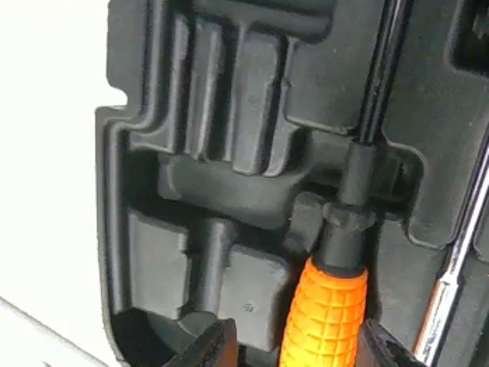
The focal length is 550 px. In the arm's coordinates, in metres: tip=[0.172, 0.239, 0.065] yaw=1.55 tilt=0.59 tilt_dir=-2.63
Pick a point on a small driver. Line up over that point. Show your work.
Small driver: at (320, 339)
Going straight down, the gripper lands at: (327, 285)
Gap right in the picture ≈ -0.002 m
Gap up in the picture ≈ -0.019 m
Picture right, in the arm's axes = (cos(yaw), sin(yaw)) = (cos(1.55), sin(1.55)) = (0.021, 1.000)
Picture up, in the arm's axes = (-sin(yaw), cos(yaw)) = (-1.000, 0.021)
Move = gap right * picture right + gap up * picture up = -0.002 * (0.021, 1.000) + (-0.019) * (-1.000, 0.021) = (0.019, -0.002) m
Goal = tip + move = (0.172, 0.239) + (0.019, -0.002) = (0.191, 0.237) m
Distance to move = sqrt(0.019^2 + (-0.002)^2) = 0.019 m
Already lined up (within 0.02 m)? 0.019 < 0.02, so yes
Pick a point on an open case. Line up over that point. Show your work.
Open case: at (195, 129)
Going straight down, the gripper lands at: (327, 285)
Gap right in the picture ≈ -0.044 m
Gap up in the picture ≈ 0.047 m
Picture right, in the arm's axes = (cos(yaw), sin(yaw)) = (cos(1.55), sin(1.55)) = (0.021, 1.000)
Picture up, in the arm's axes = (-sin(yaw), cos(yaw)) = (-1.000, 0.021)
Move = gap right * picture right + gap up * picture up = -0.044 * (0.021, 1.000) + 0.047 * (-1.000, 0.021) = (-0.048, -0.043) m
Goal = tip + move = (0.172, 0.239) + (-0.048, -0.043) = (0.124, 0.196) m
Distance to move = sqrt((-0.048)^2 + (-0.043)^2) = 0.064 m
Already lined up (within 0.02 m)? 0.064 >= 0.02, so no
